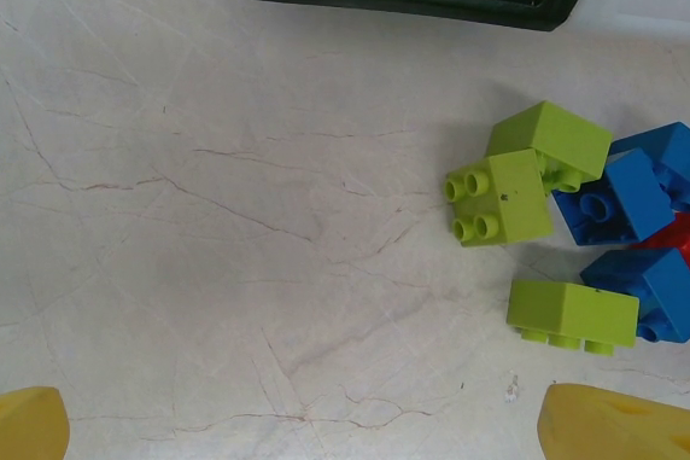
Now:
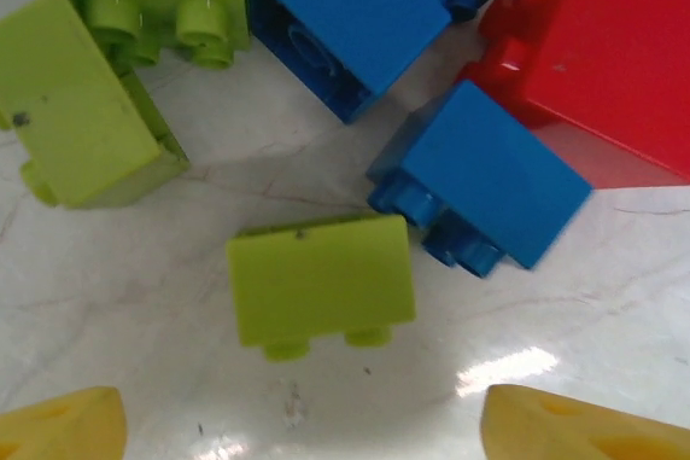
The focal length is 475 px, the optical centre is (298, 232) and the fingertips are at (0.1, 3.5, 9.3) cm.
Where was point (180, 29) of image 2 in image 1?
[562, 182]
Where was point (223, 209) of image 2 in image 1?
[508, 266]
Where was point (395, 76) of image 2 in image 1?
[650, 235]
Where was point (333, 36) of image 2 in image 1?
[629, 210]
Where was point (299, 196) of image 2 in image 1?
[546, 273]
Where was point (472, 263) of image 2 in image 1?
[655, 331]
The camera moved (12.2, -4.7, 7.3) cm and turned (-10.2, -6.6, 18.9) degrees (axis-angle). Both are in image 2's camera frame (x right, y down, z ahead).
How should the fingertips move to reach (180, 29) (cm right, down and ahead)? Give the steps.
Match in image 1: (562, 182)
Lens distortion: small
Corrected for the turn = (562, 182) rotated by (10.2, 6.6, -18.9) degrees = (605, -17)
Disparity in x = 605 - 180 = 425 px
Pixels from centre = 605 - 298 = 307 px
Depth = (focal length * move right - pixels from centre * move ahead) / disparity = (475 * 12.2 - 307 * 7.3) / 425 = (5795 - 2241.1) / 425 = 3553.9 / 425 = 8.4 cm
Right of the camera = (x - centre x) * depth / focal length = (180 - 298) * 8.4 / 475 = -2.1 cm
Down from the camera = (y - centre y) * depth / focal length = (29 - 232) * 8.4 / 475 = -3.6 cm
Offset = (right, down, depth) - fingertips = (-2.1, -3.6, 8.4) - (0.1, 3.5, 9.3) = (-2.2, -7.1, -0.9) cm
Would the fingertips close on that exact spot? no
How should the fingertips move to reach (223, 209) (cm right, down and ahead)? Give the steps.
Match in image 1: (508, 266)
Lens distortion: small
Corrected for the turn = (508, 266) rotated by (10.2, 6.6, -18.9) degrees = (566, 97)
Disparity in x = 566 - 223 = 343 px
Pixels from centre = 566 - 298 = 268 px
Depth = (focal length * move right - pixels from centre * move ahead) / disparity = (475 * 12.2 - 268 * 7.3) / 343 = (5795 - 1956.4) / 343 = 3838.6 / 343 = 11.2 cm
Right of the camera = (x - centre x) * depth / focal length = (223 - 298) * 11.2 / 475 = -1.8 cm
Down from the camera = (y - centre y) * depth / focal length = (209 - 232) * 11.2 / 475 = -0.5 cm
Offset = (right, down, depth) - fingertips = (-1.8, -0.5, 11.2) - (0.1, 3.5, 9.3) = (-1.9, -4.0, 1.9) cm
Would the fingertips close on that exact spot? no
